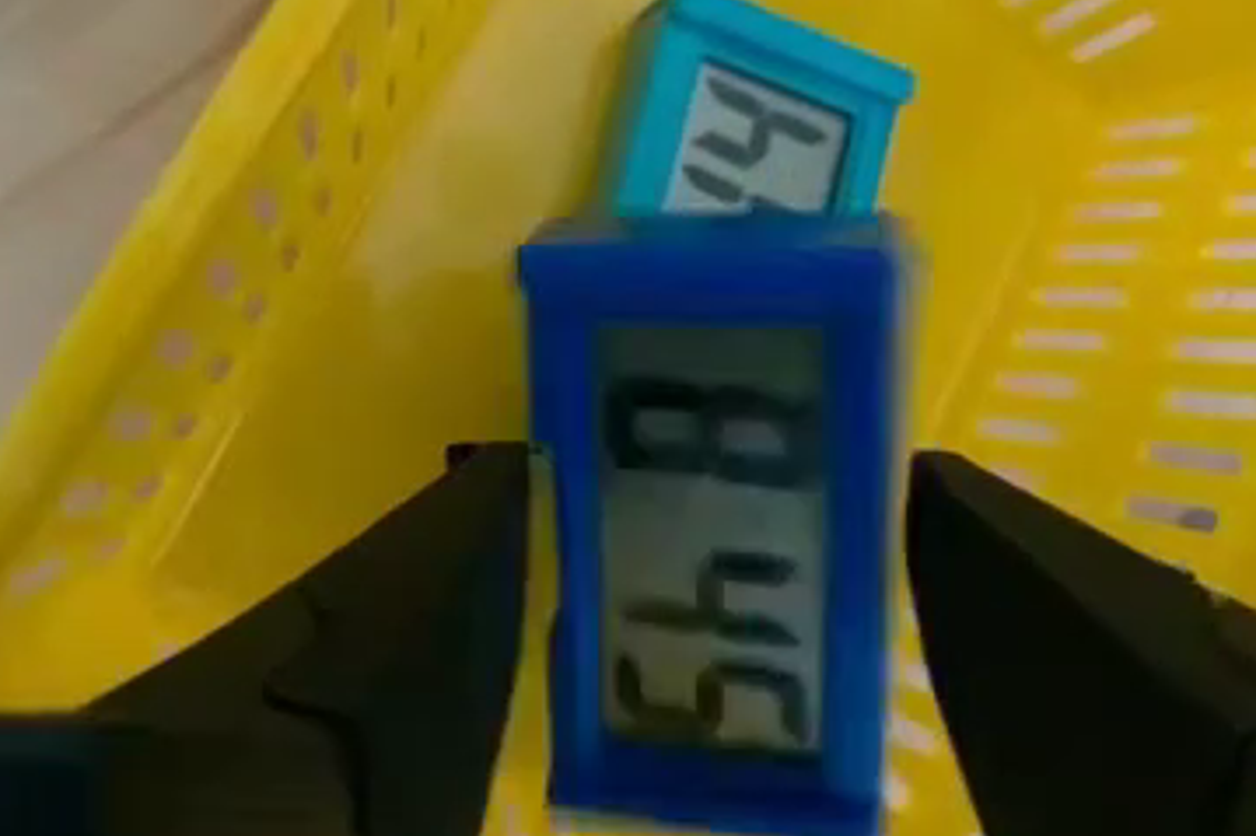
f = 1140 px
- How wide does the digit display near (718, 533) measure?
- 2.1 cm wide.
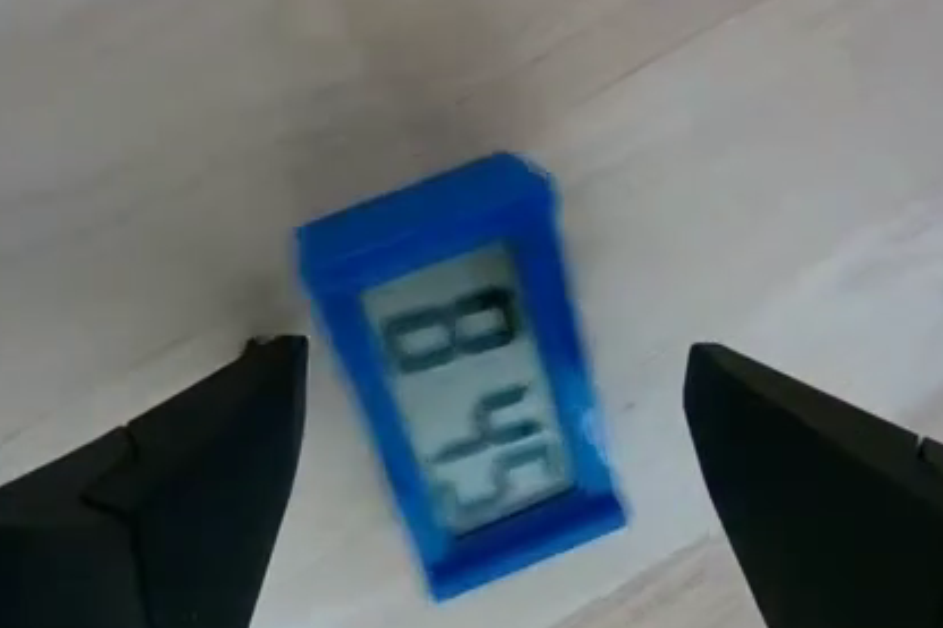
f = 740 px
- How wide does the little blue clock near (465, 368) measure?
- 3.4 cm wide.
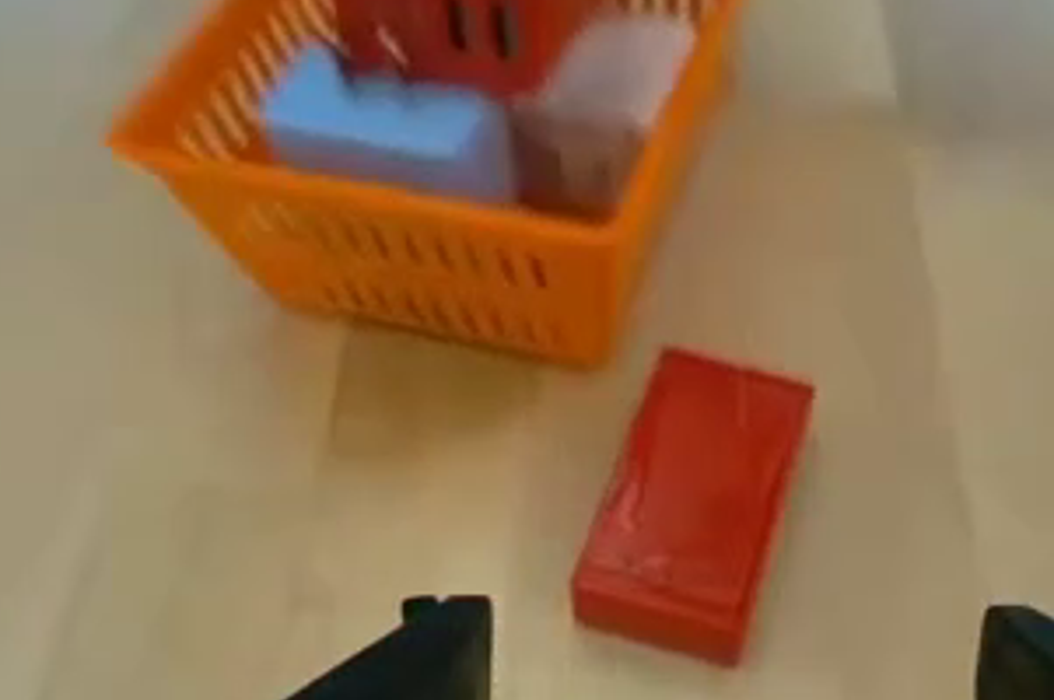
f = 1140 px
- How wide does the red block near (691, 498) measure?
- 3.4 cm wide.
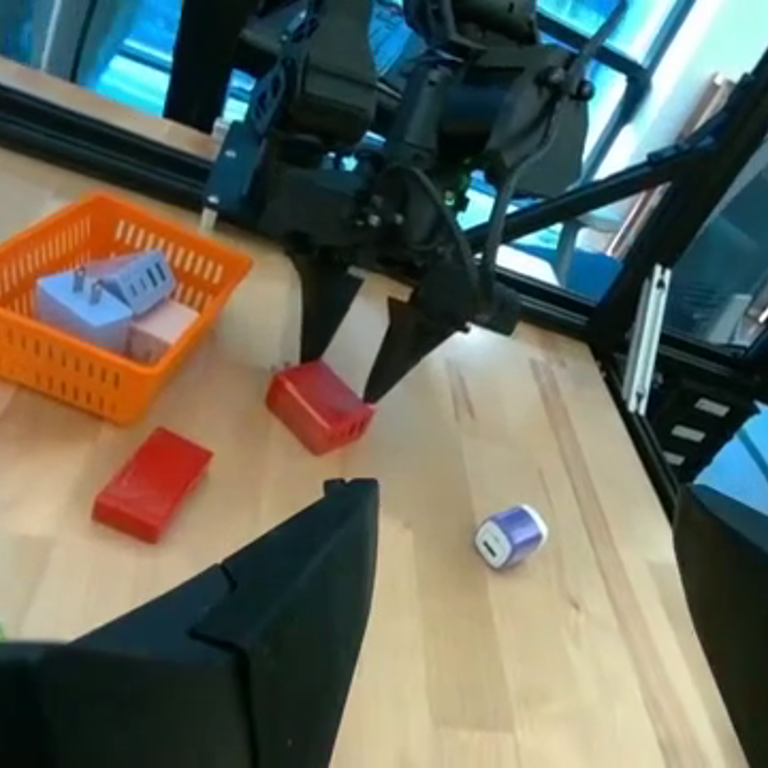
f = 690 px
- How wide does the red charger near (318, 406) measure?
- 6.6 cm wide.
